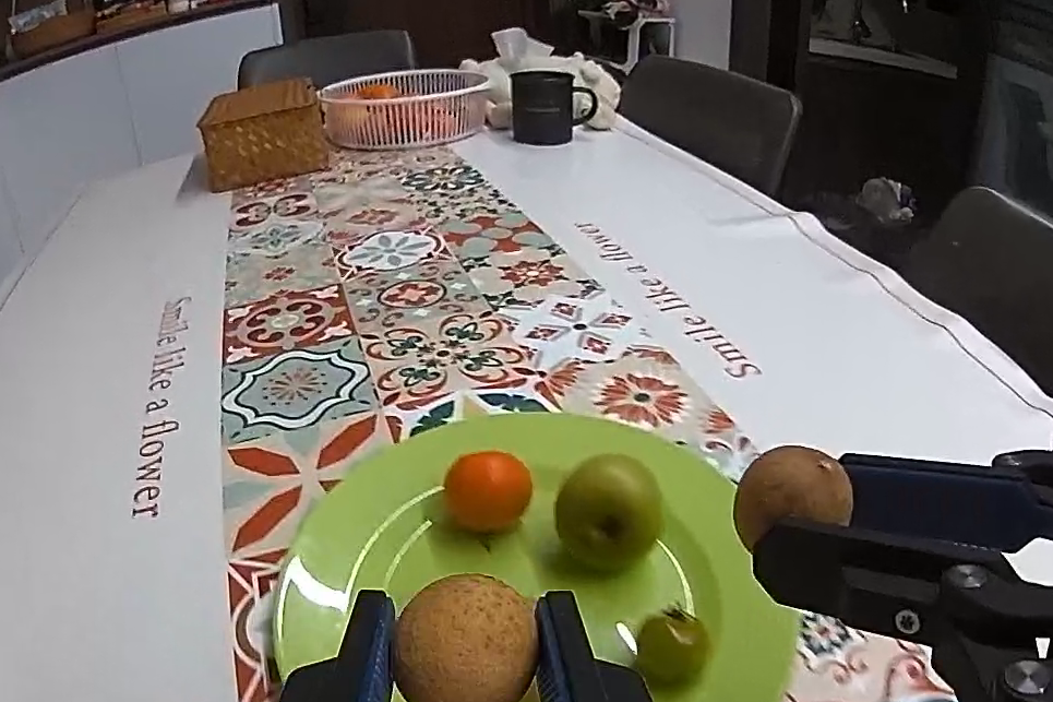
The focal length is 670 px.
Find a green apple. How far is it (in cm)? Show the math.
Pixel: (610, 511)
Opposite edges: (608, 454), (608, 573)
Size in pixels = 573 − 454 = 119 px
Real size ≈ 5.1 cm
Distance from the camera = focal length × real size / size in pixels = 670 × 5.1 / 119 = 28.7 cm
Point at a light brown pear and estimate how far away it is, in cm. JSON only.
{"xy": [466, 650], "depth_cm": 10.9}
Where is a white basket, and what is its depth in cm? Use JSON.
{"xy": [407, 109], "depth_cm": 81.2}
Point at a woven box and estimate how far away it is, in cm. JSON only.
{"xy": [263, 137], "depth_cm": 76.0}
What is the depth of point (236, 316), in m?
0.514
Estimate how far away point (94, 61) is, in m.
1.428
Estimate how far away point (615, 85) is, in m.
0.950
